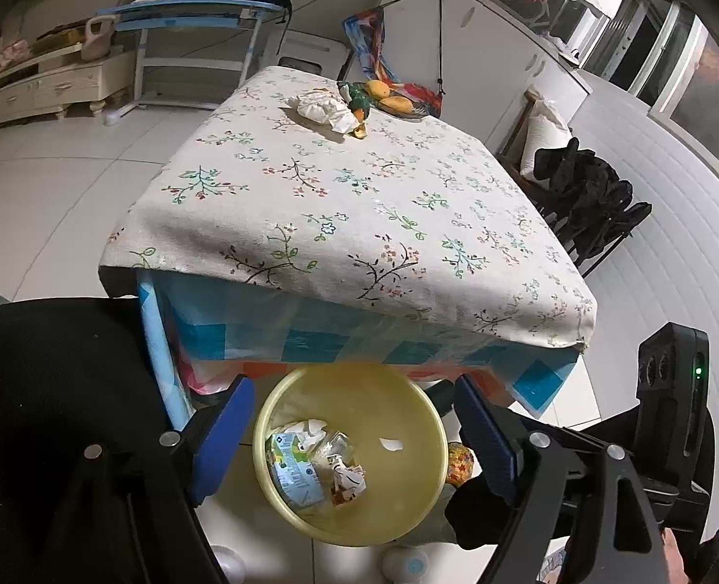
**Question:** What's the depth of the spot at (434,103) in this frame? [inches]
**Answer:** roughly 44.4 inches

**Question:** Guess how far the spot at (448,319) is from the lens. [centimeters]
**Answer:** roughly 23.5 centimeters

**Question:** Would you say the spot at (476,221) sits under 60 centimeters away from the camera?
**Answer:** yep

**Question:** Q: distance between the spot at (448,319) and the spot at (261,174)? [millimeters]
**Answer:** roughly 184 millimeters

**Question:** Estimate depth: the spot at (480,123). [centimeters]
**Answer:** roughly 124.3 centimeters

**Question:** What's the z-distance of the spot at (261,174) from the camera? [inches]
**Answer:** roughly 7.8 inches

